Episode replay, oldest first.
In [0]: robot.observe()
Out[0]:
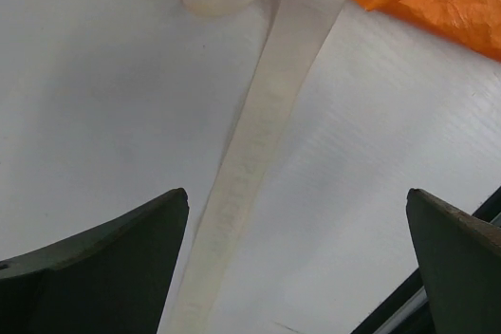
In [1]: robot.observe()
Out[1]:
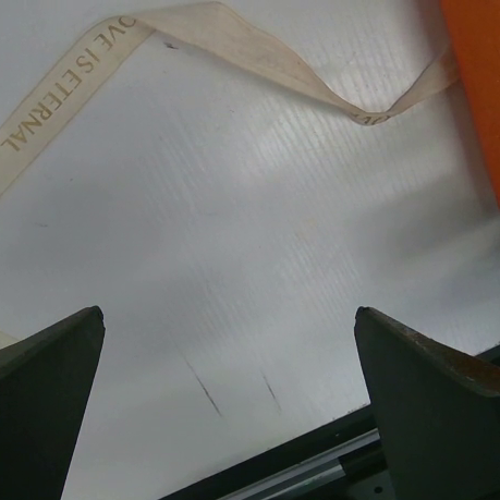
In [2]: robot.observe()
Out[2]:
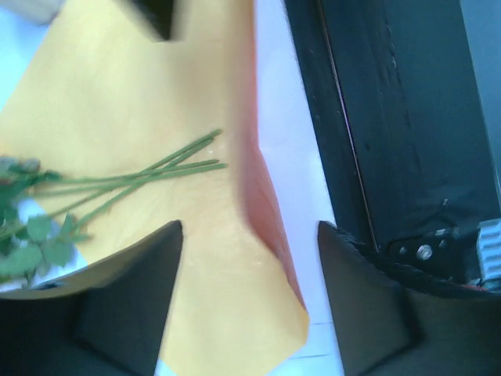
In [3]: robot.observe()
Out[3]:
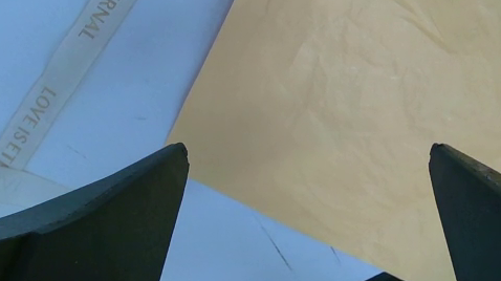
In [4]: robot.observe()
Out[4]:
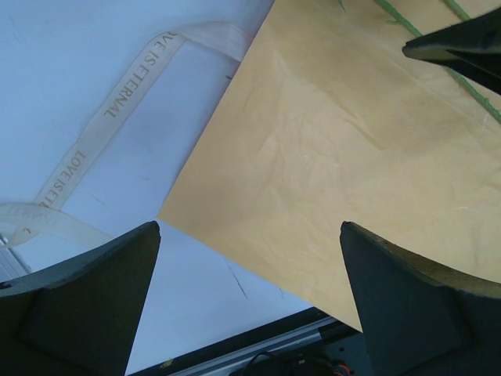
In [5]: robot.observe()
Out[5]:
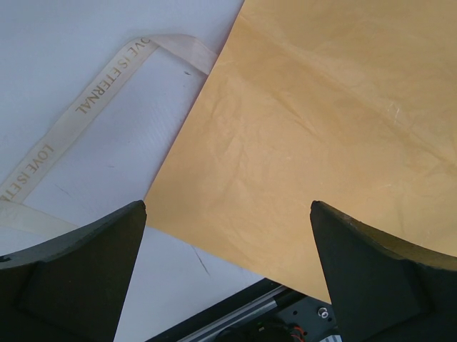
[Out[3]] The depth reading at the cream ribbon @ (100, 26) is 28 cm.
